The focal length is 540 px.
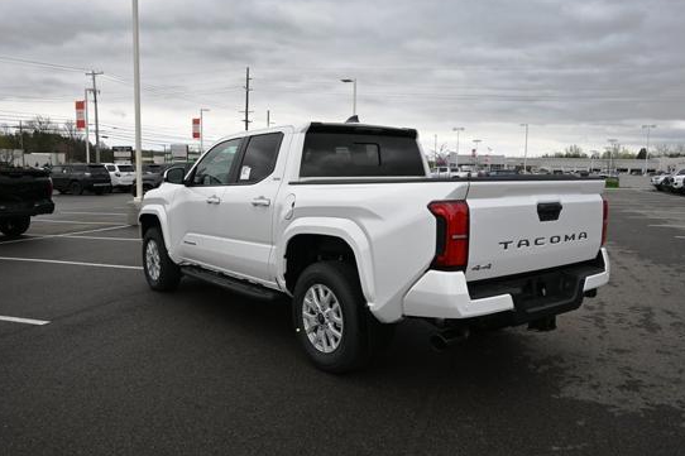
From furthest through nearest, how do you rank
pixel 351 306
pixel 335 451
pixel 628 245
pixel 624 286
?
pixel 628 245
pixel 624 286
pixel 351 306
pixel 335 451

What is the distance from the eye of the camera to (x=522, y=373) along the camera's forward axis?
4.19 metres

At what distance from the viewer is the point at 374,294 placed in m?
3.56

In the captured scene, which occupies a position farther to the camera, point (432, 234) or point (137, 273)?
point (137, 273)

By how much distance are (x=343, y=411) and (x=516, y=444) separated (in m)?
1.06

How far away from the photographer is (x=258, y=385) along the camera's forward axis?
12.7 feet

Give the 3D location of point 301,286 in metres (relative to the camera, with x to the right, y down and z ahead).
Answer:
(-0.32, 0.45, 4.21)

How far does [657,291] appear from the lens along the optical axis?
712cm

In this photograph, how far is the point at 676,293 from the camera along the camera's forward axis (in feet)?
22.9

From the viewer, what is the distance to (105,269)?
811 cm

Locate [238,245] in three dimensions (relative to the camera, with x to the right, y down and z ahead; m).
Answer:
(-0.97, 0.16, 5.02)

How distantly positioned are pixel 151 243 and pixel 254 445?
4.32 metres

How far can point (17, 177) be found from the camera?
34.8 feet

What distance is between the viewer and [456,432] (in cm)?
323

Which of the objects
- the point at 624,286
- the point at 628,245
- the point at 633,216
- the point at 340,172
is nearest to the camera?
the point at 340,172

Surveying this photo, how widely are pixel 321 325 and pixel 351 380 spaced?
0.47 meters

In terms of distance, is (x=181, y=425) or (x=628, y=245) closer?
(x=181, y=425)

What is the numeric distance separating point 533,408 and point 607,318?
2.67 metres

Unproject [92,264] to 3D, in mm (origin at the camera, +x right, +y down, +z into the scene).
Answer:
(-3948, 580, 8513)

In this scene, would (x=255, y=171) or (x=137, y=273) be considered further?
(x=137, y=273)

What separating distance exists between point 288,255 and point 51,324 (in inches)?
106

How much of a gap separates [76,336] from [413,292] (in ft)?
10.9

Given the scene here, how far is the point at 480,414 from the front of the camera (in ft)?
11.4
